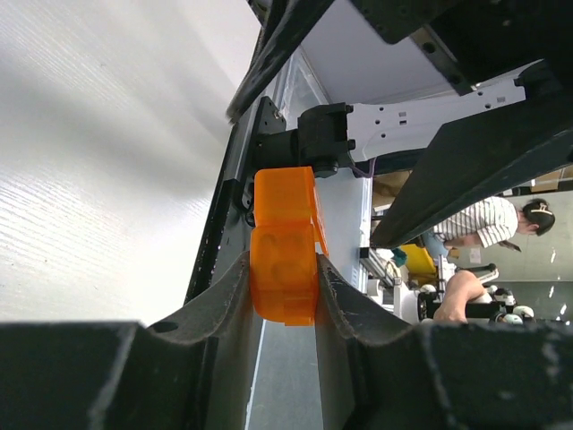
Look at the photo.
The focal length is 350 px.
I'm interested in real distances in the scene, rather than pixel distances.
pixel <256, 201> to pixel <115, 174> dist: 9.3 inches
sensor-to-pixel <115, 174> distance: 12.6 inches
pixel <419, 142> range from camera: 16.3 inches
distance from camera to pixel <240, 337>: 3.9 inches
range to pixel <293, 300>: 4.9 inches
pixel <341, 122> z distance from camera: 17.4 inches
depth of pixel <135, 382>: 1.7 inches
